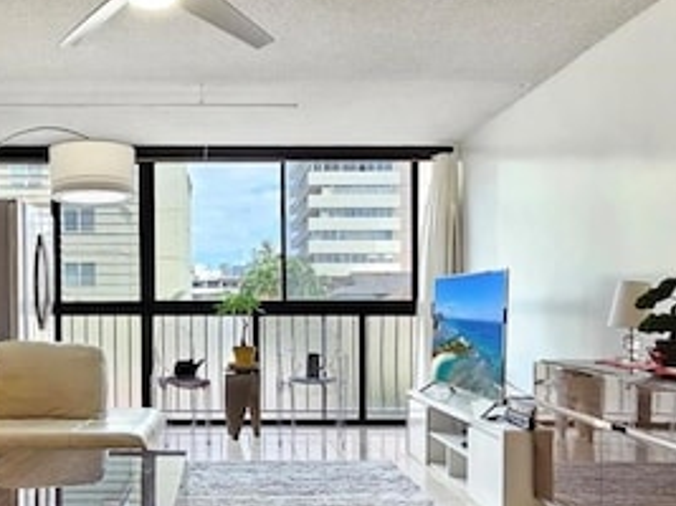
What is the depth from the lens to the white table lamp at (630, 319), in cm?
363.5
